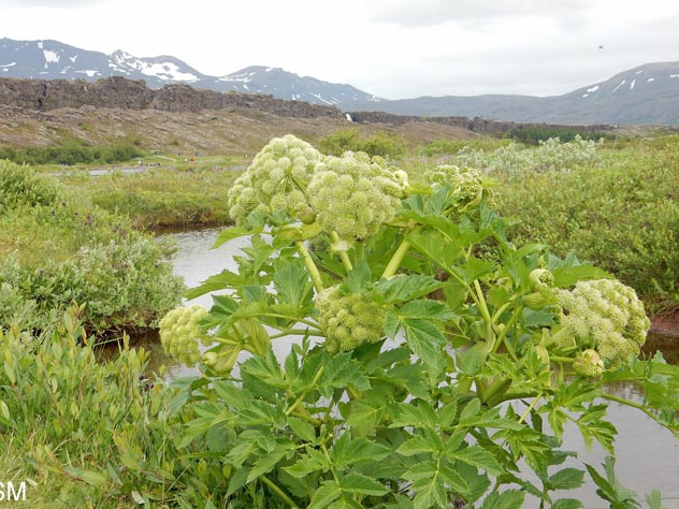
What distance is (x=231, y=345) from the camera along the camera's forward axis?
253cm

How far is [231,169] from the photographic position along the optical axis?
4076 centimetres

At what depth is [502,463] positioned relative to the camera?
2.75m

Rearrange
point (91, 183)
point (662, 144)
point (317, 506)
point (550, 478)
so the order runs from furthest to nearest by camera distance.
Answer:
point (91, 183)
point (662, 144)
point (550, 478)
point (317, 506)

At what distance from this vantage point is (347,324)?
2.01 metres

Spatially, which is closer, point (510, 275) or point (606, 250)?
point (510, 275)

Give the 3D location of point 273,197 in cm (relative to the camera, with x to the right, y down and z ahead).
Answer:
(-29, -25, 238)

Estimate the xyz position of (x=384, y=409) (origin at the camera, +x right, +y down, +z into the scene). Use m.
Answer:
(0.18, 0.64, 2.31)

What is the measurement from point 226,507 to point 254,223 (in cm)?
185

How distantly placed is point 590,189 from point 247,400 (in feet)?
39.5

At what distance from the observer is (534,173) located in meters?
19.1

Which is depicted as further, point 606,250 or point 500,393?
point 606,250

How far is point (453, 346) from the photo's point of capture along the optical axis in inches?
101

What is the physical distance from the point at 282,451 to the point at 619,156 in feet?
72.7

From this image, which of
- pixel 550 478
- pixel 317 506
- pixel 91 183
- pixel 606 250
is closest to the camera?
pixel 317 506

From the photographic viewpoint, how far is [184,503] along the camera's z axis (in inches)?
116

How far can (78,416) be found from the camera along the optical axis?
3866 millimetres

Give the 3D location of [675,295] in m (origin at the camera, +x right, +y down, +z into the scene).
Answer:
(4.97, 0.61, 8.32)

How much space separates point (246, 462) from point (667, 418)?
2.03m

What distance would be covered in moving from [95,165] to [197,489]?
67.1 m

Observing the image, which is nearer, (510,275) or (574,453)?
(510,275)

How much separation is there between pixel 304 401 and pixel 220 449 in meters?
0.70

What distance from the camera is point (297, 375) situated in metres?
2.30
